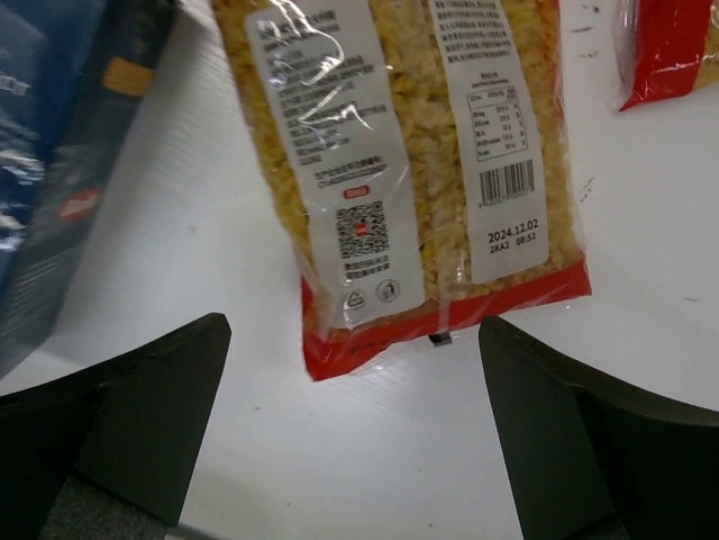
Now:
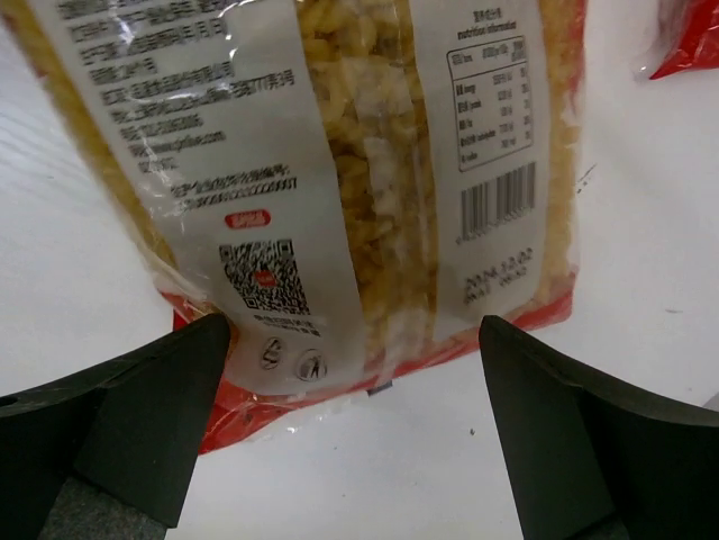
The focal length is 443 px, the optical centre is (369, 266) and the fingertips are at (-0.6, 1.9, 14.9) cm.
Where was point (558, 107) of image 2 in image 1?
[549, 132]
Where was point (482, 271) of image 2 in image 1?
[500, 230]
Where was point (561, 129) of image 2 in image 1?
[553, 146]
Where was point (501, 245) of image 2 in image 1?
[513, 213]
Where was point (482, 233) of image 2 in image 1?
[497, 202]
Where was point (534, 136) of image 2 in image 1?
[528, 143]
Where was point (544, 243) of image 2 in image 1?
[547, 219]
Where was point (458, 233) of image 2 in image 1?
[480, 200]
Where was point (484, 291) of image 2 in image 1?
[504, 246]
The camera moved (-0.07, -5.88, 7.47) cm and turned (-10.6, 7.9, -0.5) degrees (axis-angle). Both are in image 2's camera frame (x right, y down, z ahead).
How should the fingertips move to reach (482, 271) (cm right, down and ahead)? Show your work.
Match in image 1: (500, 230)
Lens distortion: small
Without the rotation = (500, 230) rotated by (10.6, -7.9, 0.5) degrees = (439, 149)
Parallax in y = 149 - 271 = -122 px
Pixels from centre = 149 - 266 = -117 px
Depth = (focal length * move down - pixels from centre * move ahead) / parallax = (443 * (-5.88) - (-117) * 7.47) / (-122) = (-2604.84 - (-873.99)) / (-122) = -1730.85 / (-122) = 14.2 cm
Right of the camera = (x - centre x) * depth / focal length = (482 - 369) * 14.2 / 443 = 3.6 cm
Down from the camera = (y - centre y) * depth / focal length = (271 - 266) * 14.2 / 443 = 0.2 cm
From the fingertips = (right, down, depth) - fingertips = (3.6, 0.2, 14.2) - (-0.6, 1.9, 14.9) = (4.2, -1.7, -0.7) cm
Between the fingers? maybe
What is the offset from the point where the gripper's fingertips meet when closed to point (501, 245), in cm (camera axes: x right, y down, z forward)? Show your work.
Match in image 1: (513, 213)
Lens distortion: small
Without the rotation = (513, 213) rotated by (10.6, -7.9, 0.5) degrees = (453, 131)
Parallax in y = 131 - 245 = -114 px
Pixels from centre = 131 - 266 = -135 px
Depth = (focal length * move down - pixels from centre * move ahead) / parallax = (443 * (-5.88) - (-135) * 7.47) / (-114) = (-2604.84 - (-1008.45)) / (-114) = -1596.39 / (-114) = 14.0 cm
Right of the camera = (x - centre x) * depth / focal length = (501 - 369) * 14.0 / 443 = 4.2 cm
Down from the camera = (y - centre y) * depth / focal length = (245 - 266) * 14.0 / 443 = -0.7 cm
From the fingertips = (right, down, depth) - fingertips = (4.2, -0.7, 14.0) - (-0.6, 1.9, 14.9) = (4.8, -2.6, -0.9) cm
Between the fingers? no
